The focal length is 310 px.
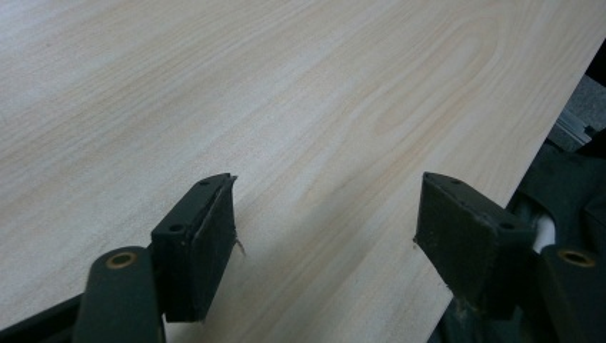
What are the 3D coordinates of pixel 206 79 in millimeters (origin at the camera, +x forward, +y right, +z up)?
(135, -42, 40)

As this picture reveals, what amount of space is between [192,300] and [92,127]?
8.8cm

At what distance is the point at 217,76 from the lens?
13.7 cm

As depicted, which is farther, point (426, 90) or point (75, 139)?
point (426, 90)

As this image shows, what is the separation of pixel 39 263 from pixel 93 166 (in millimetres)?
35

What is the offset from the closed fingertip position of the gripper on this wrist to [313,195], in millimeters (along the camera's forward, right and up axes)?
(12, -5, -2)

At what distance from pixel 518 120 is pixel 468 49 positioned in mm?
50

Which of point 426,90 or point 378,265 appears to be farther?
point 426,90

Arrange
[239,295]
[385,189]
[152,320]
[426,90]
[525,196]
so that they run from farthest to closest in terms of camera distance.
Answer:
1. [525,196]
2. [426,90]
3. [385,189]
4. [239,295]
5. [152,320]

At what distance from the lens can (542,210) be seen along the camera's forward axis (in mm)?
240

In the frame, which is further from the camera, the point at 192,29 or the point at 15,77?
the point at 192,29

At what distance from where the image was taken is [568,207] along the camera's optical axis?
0.243 metres

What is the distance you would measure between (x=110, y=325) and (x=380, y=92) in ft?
0.461

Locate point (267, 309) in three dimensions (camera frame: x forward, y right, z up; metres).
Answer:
(0.107, -0.012, -0.048)

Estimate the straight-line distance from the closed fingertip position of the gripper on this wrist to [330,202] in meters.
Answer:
0.014

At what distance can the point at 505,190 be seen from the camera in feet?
0.483

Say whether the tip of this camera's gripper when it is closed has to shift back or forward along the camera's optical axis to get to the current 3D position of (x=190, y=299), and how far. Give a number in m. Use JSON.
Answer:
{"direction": "back", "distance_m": 0.047}

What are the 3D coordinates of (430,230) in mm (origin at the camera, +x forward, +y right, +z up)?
(90, 37, -17)

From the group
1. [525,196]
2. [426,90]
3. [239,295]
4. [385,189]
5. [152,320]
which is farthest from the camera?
[525,196]

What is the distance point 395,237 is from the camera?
0.127 m

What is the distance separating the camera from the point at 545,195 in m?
0.243

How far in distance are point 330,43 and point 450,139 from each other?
77mm

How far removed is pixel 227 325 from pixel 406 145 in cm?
10.6

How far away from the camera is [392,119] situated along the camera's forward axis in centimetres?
14.9

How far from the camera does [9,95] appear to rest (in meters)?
0.115

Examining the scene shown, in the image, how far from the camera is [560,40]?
0.203 meters

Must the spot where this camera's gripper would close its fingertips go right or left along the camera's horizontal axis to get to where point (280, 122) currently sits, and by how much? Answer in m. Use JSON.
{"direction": "left", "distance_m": 0.019}
